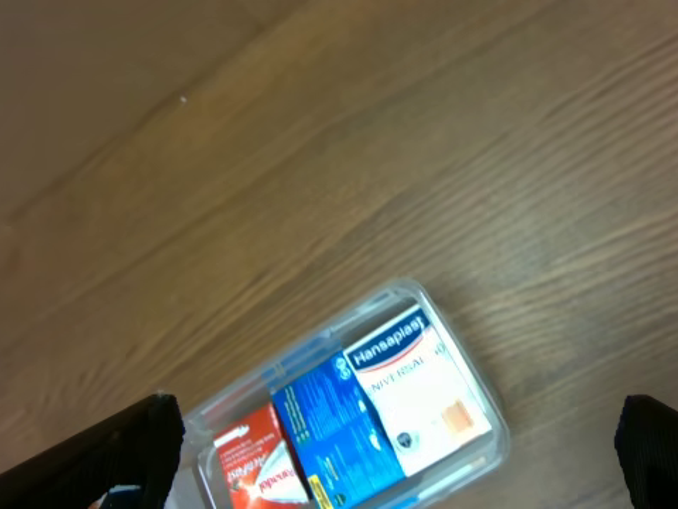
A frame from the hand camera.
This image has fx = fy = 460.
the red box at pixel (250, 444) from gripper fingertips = 35.4 cm.
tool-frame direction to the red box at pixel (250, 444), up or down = Down.
